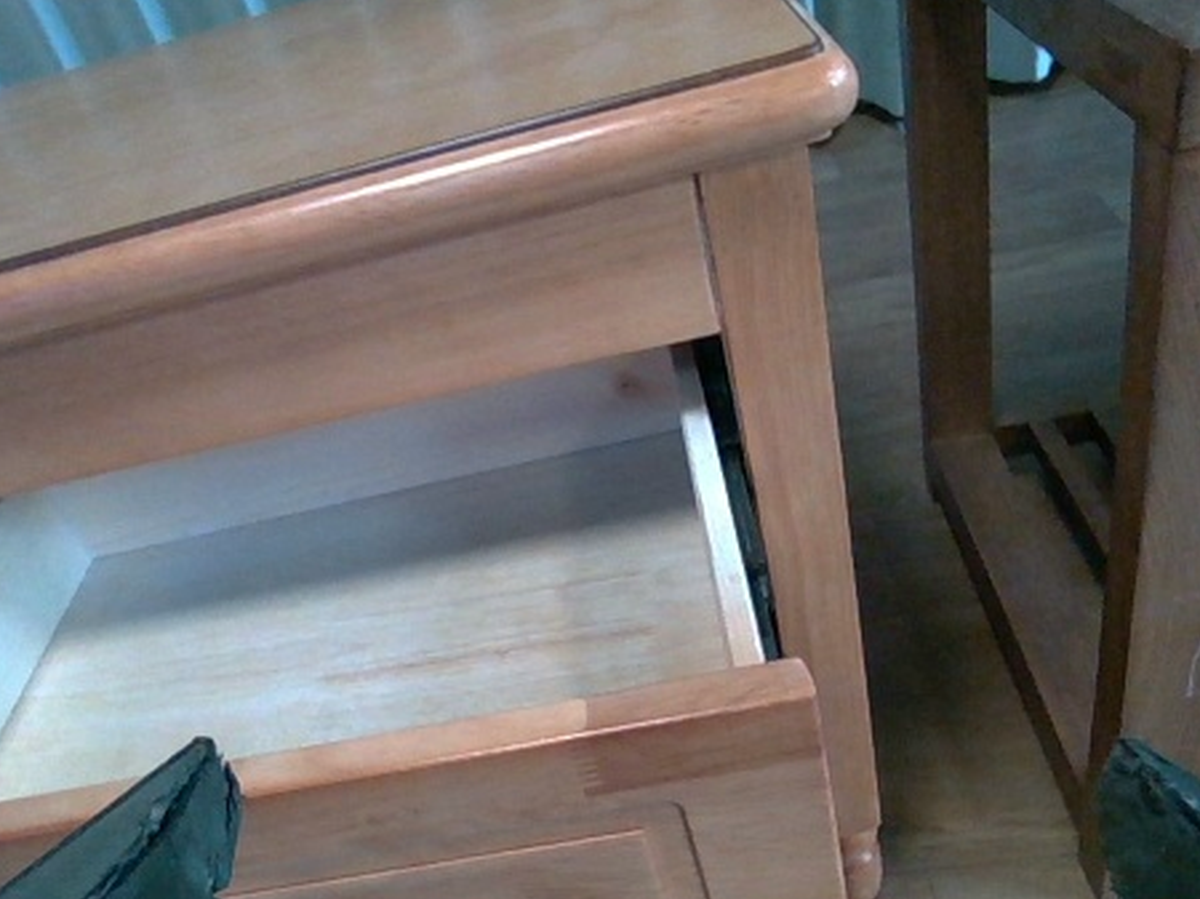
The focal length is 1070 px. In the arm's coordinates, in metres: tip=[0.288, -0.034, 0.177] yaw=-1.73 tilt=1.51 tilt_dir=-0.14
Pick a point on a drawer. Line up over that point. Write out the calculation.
Drawer: at (457, 622)
Going straight down, the gripper lands: below the image
Error right in the image ~ -0.111 m
Error up in the image ~ 0.296 m
Image right, in the arm's axes = (cos(yaw), sin(yaw)) = (cos(-1.73), sin(-1.73)) = (-0.159, -0.987)
Image up, in the arm's axes = (-sin(yaw), cos(yaw)) = (0.987, -0.159)
Move = error right * image right + error up * image up = -0.111 * (-0.159, -0.987) + 0.296 * (0.987, -0.159) = (0.310, 0.062) m
Goal = tip + move = (0.288, -0.034) + (0.310, 0.062) = (0.598, 0.028) m
Length of the move = sqrt(0.310**2 + 0.062**2) = 0.316 m
Already lined up (within 0.02 m)? 0.316 >= 0.02, so no
